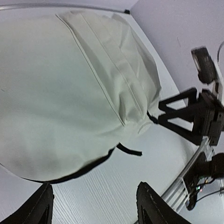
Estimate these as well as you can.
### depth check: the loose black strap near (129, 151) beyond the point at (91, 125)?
yes

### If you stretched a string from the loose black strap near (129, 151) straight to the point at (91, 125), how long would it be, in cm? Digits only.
22.9

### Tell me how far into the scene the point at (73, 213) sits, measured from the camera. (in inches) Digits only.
11.0

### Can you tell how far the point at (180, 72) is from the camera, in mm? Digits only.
669

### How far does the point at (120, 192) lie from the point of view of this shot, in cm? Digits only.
35.9

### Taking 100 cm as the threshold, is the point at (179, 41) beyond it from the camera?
no

